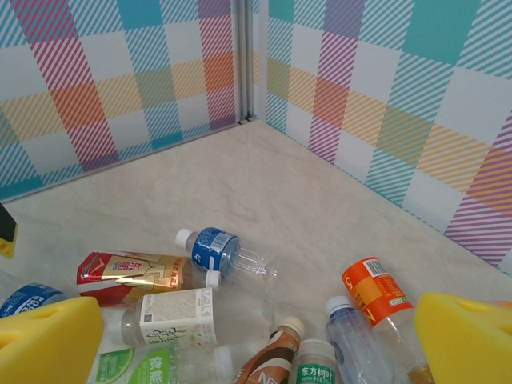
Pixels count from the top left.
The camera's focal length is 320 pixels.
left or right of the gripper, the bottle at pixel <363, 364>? right
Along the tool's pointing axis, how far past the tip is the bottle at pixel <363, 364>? 5.9 in
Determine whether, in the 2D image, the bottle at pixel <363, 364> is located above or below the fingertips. below
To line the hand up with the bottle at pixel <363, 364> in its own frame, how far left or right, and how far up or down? 4.6 in right; 9.3 in down
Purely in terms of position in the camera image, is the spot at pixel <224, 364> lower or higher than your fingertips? lower
